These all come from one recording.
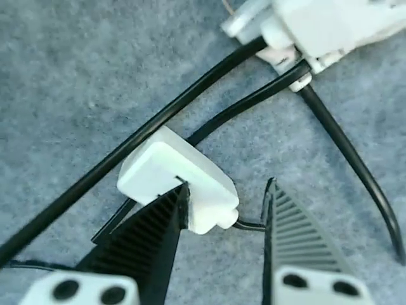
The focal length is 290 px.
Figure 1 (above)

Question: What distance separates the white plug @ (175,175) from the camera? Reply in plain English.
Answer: The camera is 13.9 cm from the white plug @ (175,175).

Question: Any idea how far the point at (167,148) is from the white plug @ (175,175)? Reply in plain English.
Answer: Roughly 1.5 cm in a straight line.

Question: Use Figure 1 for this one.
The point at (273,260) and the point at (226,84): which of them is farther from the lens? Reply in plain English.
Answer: The farther one is the point at (226,84).

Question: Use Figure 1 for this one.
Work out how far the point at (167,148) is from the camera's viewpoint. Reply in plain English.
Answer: 13.2 cm or so.

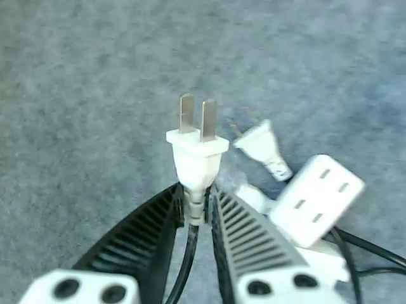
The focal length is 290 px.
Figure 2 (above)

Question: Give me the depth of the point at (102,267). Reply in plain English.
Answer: Somewhere near 8.3 cm.

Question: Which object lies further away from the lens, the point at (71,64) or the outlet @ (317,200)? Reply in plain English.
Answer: The point at (71,64) sits farther back.

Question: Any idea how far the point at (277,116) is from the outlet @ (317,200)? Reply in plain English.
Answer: My estimate is 5.5 cm.

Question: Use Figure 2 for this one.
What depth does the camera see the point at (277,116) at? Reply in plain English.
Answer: Close to 17.9 cm.

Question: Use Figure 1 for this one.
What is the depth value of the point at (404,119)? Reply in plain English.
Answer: 15.2 cm.

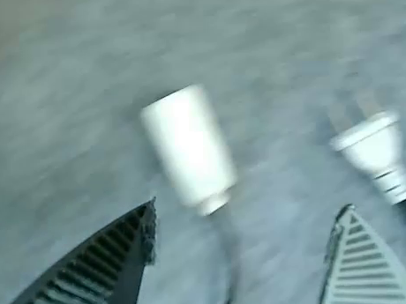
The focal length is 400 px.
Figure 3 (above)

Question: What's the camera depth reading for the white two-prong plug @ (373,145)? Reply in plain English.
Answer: I'd say 18.6 cm.

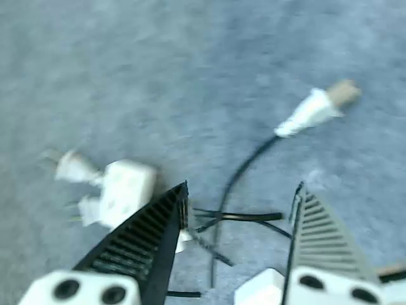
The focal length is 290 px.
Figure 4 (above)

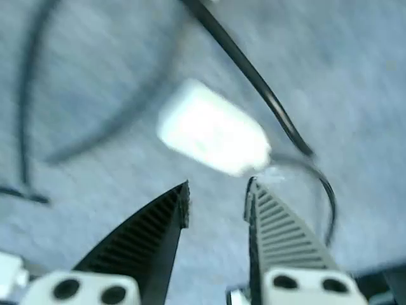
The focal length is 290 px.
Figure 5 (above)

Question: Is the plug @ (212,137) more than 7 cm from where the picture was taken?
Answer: Yes.

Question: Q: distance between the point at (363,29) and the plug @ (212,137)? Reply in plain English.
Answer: Roughly 8.6 cm in a straight line.

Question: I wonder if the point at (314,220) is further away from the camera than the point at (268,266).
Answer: Yes.

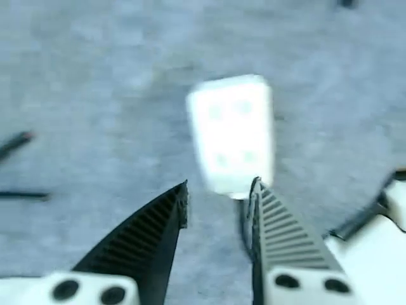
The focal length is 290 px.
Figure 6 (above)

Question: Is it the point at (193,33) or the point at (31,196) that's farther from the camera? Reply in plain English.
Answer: I think the point at (31,196).

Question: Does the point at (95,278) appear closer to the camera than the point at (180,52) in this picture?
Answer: Yes.

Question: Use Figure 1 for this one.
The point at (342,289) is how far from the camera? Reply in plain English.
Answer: The depth is 7.5 cm.

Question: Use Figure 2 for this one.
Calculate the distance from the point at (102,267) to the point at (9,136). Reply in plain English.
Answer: Around 19.8 cm, point to point.

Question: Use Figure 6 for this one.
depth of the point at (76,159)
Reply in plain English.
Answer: Close to 13.7 cm.

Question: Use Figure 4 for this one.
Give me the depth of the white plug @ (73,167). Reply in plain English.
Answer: 21.8 cm.

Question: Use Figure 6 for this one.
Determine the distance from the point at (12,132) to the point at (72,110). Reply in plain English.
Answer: Estimated: 2.8 cm.

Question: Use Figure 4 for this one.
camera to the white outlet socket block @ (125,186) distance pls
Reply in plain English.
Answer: Depth: 20.8 cm.

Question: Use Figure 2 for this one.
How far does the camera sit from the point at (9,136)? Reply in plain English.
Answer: I'd estimate 23.0 cm.

